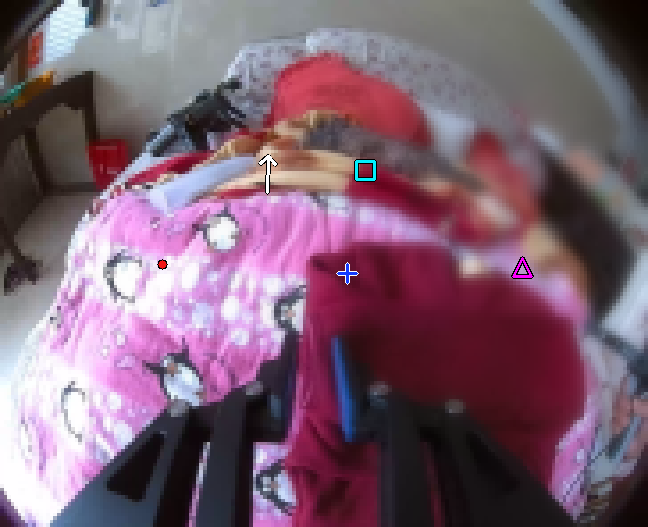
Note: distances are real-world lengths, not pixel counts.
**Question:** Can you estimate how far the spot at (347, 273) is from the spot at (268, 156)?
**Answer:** Best guess: 9.0 inches.

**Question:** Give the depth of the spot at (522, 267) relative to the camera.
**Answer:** About 11.1 inches from the camera.

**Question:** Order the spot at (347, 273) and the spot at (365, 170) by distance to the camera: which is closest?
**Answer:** The spot at (347, 273), it seems.

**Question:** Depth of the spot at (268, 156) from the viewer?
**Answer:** Around 12.3 inches.

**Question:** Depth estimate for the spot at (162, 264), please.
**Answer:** Around 7.8 inches.

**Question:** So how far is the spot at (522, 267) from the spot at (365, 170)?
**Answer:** ~11.2 inches

